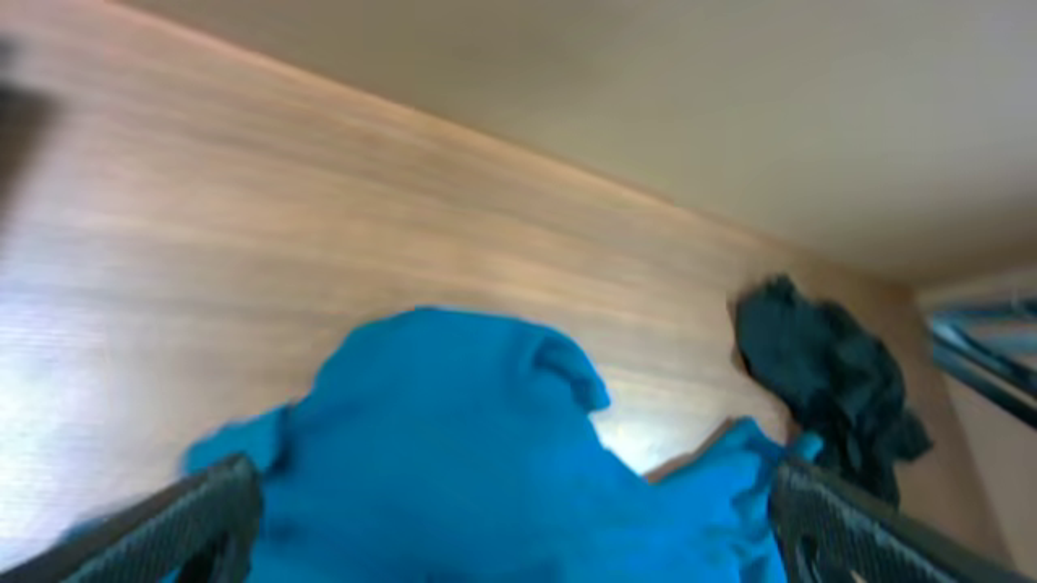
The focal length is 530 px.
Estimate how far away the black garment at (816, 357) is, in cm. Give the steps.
Actual size ≈ 24.4 cm
Edge pixels: (762, 286), (893, 460)
Size in pixels = √((893 − 762)² + (460 − 286)²) = 218 px
Depth = focal length × actual size ÷ size in pixels = 530 × 24.4 ÷ 218 = 59.3 cm
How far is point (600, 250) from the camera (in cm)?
55.8
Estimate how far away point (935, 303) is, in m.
0.90
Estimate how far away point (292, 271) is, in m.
0.39
